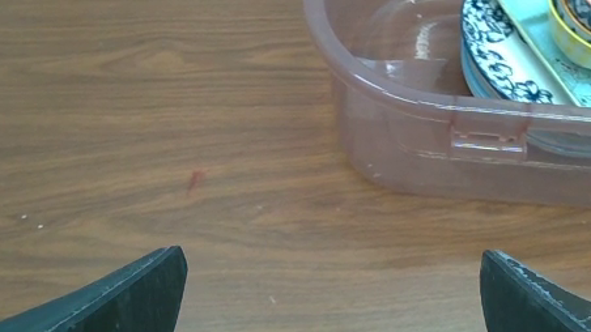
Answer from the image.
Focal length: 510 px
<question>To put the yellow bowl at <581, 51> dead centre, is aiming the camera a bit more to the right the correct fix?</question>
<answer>yes</answer>
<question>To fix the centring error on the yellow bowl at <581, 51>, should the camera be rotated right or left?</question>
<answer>right</answer>
